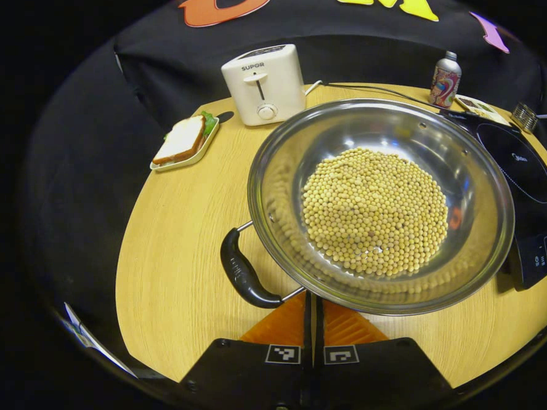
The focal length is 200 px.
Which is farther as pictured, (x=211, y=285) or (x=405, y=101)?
(x=405, y=101)

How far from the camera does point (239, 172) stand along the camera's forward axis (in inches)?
11.48

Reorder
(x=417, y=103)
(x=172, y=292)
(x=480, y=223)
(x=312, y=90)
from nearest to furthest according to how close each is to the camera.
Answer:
(x=480, y=223), (x=172, y=292), (x=417, y=103), (x=312, y=90)

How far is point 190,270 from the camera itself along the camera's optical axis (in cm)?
21.8

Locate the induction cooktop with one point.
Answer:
(527, 187)

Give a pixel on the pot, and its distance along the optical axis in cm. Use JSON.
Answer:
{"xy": [378, 205], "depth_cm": 19.1}

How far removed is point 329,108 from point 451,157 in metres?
0.167

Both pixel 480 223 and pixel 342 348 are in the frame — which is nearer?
pixel 342 348

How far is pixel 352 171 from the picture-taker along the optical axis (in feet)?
0.721

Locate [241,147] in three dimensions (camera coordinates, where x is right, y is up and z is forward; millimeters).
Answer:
(-60, 112, 327)

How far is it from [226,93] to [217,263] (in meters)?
0.564

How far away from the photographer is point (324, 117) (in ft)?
0.685

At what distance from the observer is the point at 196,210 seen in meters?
0.270

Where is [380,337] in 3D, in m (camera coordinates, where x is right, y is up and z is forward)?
(0.049, -0.076, 0.066)

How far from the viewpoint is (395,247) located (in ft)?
0.532

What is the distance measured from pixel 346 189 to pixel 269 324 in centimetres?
17.4

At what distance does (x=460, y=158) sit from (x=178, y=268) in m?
0.384

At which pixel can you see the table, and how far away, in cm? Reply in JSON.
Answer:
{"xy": [185, 233], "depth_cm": 25.3}

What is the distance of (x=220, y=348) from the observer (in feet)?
0.208

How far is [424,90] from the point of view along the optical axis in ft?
1.108
